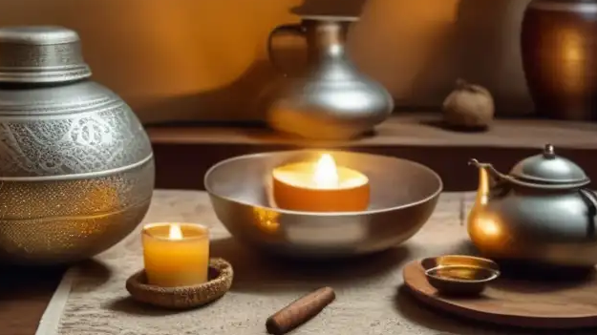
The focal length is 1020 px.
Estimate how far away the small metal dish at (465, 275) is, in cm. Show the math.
Endpoints: (424, 274), (500, 274)
Actual size: about 7.6 cm
Size in pixels = 500 - 424 = 76 px
Depth = focal length * actual size / size in pixels = 1020 * 7.6 / 76 = 102.0 cm
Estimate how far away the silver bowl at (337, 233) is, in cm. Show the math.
Endpoints: (205, 189), (442, 189)
Actual size: about 24.5 cm
Size in pixels = 442 - 205 = 237 px
Depth = focal length * actual size / size in pixels = 1020 * 24.5 / 237 = 105.4 cm
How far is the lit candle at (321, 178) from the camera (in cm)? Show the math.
Endpoints: (272, 183), (369, 183)
Actual size: about 10.7 cm
Size in pixels = 369 - 272 = 97 px
Depth = focal length * actual size / size in pixels = 1020 * 10.7 / 97 = 112.5 cm
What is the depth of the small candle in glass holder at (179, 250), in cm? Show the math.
Endpoints: (142, 254), (209, 255)
Actual size: about 6.6 cm
Size in pixels = sqrt((209 - 142)^2 + (255 - 254)^2) = 67 px
Depth = focal length * actual size / size in pixels = 1020 * 6.6 / 67 = 100.5 cm
